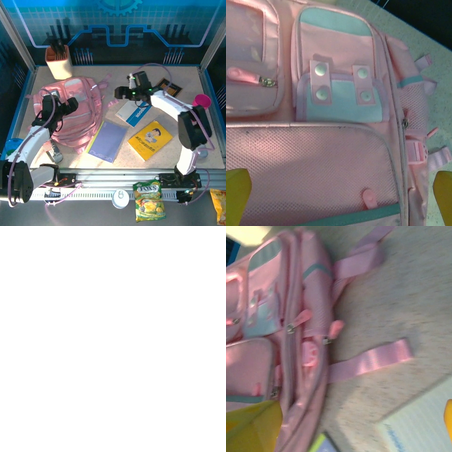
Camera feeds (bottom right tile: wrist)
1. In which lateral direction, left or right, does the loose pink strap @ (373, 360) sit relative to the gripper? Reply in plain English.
Measured against the claw, the loose pink strap @ (373, 360) lies right.
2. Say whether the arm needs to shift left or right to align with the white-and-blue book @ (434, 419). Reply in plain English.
In this image, the white-and-blue book @ (434, 419) sits on the gripper's right.
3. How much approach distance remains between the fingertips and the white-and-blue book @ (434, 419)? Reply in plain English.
The forward distance from the fingertips along the tool axis to the white-and-blue book @ (434, 419) is 66 millimeters.
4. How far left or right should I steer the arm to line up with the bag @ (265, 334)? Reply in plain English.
Relative to the jaws, the side-to-side position of the bag @ (265, 334) is 153 millimeters left.
